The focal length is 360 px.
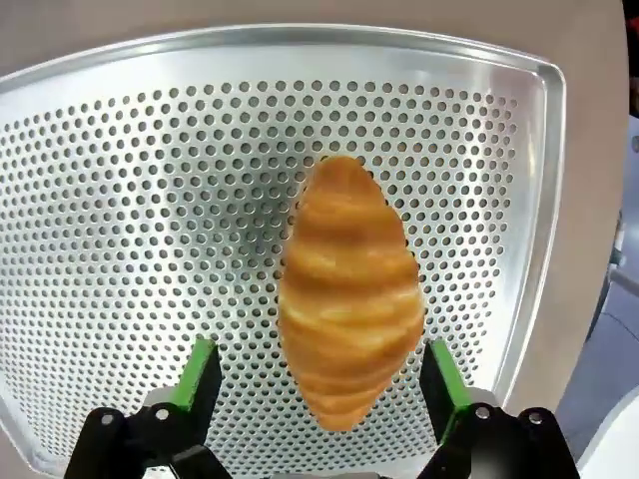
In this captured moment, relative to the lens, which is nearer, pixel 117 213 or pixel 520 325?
pixel 117 213

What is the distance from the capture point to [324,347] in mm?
145

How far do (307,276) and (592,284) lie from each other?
0.722ft

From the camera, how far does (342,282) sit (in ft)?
0.463

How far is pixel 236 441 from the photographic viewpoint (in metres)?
0.215

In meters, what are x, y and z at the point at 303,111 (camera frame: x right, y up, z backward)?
(-0.008, 0.061, -0.155)

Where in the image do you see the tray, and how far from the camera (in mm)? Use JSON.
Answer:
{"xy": [150, 199], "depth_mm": 159}

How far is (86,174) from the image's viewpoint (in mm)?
150

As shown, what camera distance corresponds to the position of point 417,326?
0.505ft

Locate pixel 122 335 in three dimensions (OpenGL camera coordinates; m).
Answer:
(-0.113, -0.051, -0.181)

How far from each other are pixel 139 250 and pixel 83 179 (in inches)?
1.88

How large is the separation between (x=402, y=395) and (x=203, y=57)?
22.5 cm

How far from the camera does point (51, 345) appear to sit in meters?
0.177

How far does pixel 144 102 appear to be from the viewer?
0.473ft

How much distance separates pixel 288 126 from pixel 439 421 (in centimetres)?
13.4

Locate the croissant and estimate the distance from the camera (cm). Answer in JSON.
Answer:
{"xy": [350, 289], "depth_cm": 14.1}

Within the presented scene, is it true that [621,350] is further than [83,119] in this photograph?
Yes

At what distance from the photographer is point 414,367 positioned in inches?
8.36

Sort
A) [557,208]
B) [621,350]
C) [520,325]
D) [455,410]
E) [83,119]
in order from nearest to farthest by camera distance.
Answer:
1. [455,410]
2. [83,119]
3. [557,208]
4. [520,325]
5. [621,350]
